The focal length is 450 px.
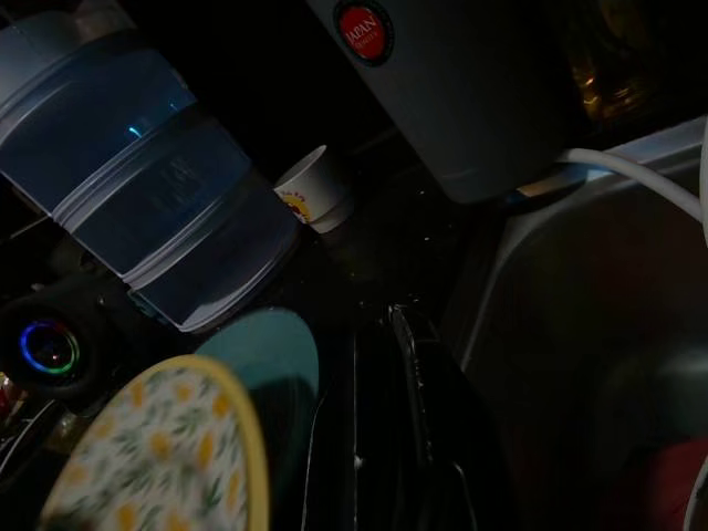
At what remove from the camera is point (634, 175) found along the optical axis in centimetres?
28.9

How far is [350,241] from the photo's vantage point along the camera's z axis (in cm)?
48.1

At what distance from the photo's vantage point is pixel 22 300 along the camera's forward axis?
531 mm

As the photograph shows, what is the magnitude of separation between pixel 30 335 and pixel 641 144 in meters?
0.665

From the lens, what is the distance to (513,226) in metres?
0.351

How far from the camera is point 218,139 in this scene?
1.810 feet

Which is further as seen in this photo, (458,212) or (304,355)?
(458,212)

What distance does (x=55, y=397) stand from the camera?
563 mm

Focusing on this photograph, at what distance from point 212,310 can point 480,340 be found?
1.192 ft

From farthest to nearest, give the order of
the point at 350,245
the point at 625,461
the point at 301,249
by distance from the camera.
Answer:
the point at 301,249 → the point at 350,245 → the point at 625,461

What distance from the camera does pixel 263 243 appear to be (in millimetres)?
559

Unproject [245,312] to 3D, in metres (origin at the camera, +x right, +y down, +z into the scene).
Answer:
(-0.123, 0.071, 0.521)

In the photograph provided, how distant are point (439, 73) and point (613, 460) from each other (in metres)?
0.316

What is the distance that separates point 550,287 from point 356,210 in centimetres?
26.8

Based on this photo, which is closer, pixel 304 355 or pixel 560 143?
pixel 304 355

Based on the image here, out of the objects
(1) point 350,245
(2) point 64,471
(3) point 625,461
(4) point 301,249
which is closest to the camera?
(2) point 64,471

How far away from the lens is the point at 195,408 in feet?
0.805

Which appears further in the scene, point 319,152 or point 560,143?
point 319,152

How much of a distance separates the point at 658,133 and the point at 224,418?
32.8 cm

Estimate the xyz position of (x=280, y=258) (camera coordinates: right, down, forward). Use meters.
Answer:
(-0.087, 0.008, 0.559)

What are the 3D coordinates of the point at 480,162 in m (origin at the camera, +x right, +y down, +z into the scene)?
(0.099, -0.067, 0.333)

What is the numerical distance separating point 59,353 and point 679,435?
2.149 feet

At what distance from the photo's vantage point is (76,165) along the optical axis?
470mm
